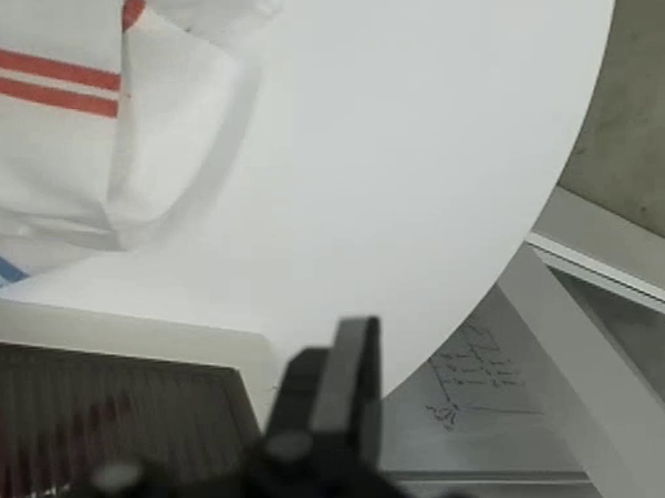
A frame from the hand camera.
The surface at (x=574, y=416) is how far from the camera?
approximately 94.2 cm

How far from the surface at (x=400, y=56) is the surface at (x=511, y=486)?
approximately 73.5 cm

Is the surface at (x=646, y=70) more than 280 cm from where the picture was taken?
no

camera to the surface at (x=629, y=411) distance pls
approximately 98.5 cm

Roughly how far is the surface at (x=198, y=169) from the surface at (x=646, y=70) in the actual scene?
approximately 128.0 cm

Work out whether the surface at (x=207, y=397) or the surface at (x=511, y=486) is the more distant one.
the surface at (x=511, y=486)

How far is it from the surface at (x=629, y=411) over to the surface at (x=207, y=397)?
approximately 49.2 cm

